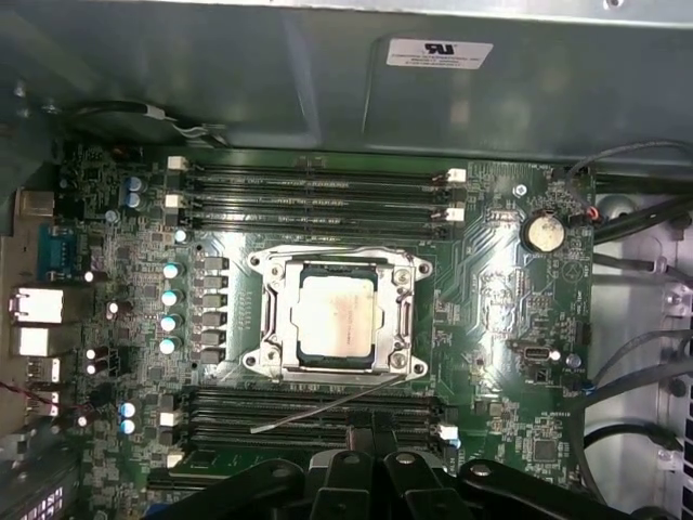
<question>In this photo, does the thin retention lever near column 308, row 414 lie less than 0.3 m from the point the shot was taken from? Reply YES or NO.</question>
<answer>YES</answer>
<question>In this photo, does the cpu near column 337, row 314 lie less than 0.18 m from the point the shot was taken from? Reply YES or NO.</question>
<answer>NO</answer>
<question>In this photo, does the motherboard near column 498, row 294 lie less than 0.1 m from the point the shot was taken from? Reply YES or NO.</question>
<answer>NO</answer>
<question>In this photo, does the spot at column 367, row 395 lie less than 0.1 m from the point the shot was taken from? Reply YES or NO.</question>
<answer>NO</answer>
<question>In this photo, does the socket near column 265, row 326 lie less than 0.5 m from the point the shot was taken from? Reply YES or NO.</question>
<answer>YES</answer>
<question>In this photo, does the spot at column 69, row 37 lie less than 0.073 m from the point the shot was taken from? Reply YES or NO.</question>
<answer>NO</answer>
